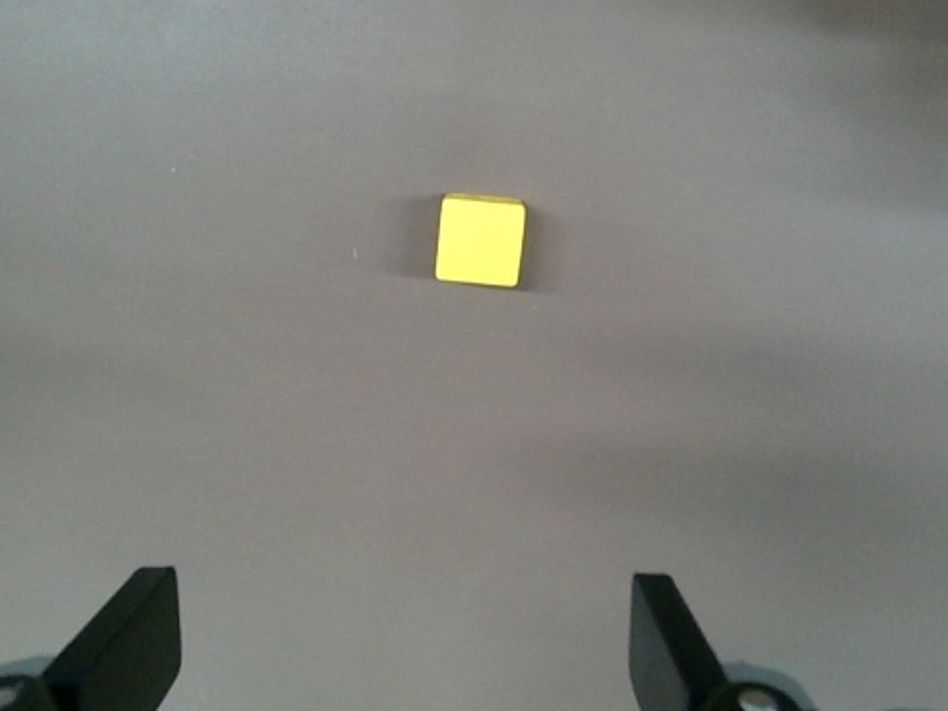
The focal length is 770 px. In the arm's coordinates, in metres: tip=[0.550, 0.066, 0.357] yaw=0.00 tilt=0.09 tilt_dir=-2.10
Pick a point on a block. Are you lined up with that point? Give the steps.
Block: pixel (482, 243)
Where the gripper would land: (464, 299)
Error right in the image ≈ 0.013 m
Error up in the image ≈ 0.042 m
Image right, in the arm's axes = (cos(yaw), sin(yaw)) = (cos(0.00), sin(0.00)) = (1.000, 0.000)
Image up, in the arm's axes = (-sin(yaw), cos(yaw)) = (0.000, 1.000)
Move = error right × image right + error up × image up = 0.013 × (1.000, 0.000) + 0.042 × (0.000, 1.000) = (0.013, 0.042) m
Goal = tip + move = (0.550, 0.066) + (0.013, 0.042) = (0.563, 0.108) m
Length of the move = √(0.013² + 0.042²) = 0.044 m
Lined up (within 0.02 m)? 0.044 ≥ 0.02, so no
